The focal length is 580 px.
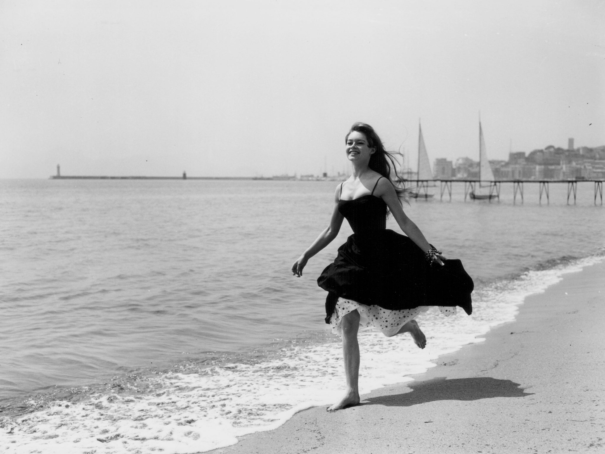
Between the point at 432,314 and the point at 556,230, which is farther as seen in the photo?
the point at 556,230

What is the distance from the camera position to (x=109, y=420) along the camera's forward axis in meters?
3.91

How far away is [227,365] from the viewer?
17.7 ft

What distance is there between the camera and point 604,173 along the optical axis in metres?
70.8

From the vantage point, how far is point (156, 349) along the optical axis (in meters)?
6.23

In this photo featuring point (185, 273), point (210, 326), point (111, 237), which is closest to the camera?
point (210, 326)

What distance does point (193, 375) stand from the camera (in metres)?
5.11

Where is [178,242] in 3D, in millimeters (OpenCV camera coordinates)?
(-4350, 544, 20531)

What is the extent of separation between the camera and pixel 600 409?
2.99m

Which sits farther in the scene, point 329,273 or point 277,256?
point 277,256

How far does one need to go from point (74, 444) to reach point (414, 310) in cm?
220

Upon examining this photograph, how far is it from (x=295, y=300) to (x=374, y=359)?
4.08m

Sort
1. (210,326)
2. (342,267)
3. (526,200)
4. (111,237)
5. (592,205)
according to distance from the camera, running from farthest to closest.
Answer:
(526,200) → (592,205) → (111,237) → (210,326) → (342,267)

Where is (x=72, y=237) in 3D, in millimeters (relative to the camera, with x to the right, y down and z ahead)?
(-8760, 410, 22250)

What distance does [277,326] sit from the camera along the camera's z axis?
7438mm

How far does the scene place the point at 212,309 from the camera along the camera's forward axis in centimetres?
866

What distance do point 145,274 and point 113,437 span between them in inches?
373

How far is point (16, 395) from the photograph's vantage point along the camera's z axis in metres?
4.70

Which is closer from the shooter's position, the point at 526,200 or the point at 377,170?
the point at 377,170

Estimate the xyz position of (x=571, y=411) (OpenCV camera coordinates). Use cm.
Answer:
(138, 95, 301)

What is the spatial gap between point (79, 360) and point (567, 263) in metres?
11.3

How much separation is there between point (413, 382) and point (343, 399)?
0.85m

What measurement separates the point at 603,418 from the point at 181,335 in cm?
502
